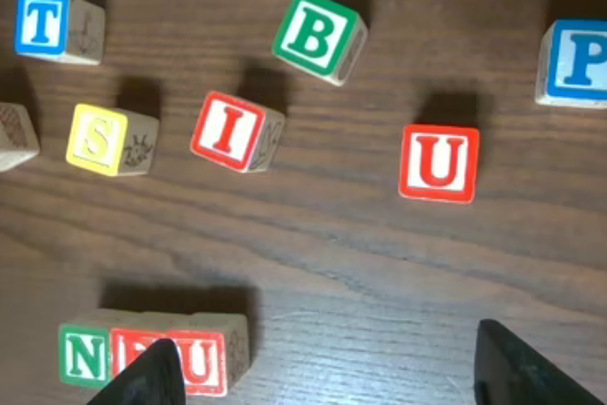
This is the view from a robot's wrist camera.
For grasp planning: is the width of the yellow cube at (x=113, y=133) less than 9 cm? Yes.
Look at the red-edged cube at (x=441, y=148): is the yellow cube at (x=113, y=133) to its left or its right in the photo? Left.
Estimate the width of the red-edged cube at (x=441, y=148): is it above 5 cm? No.
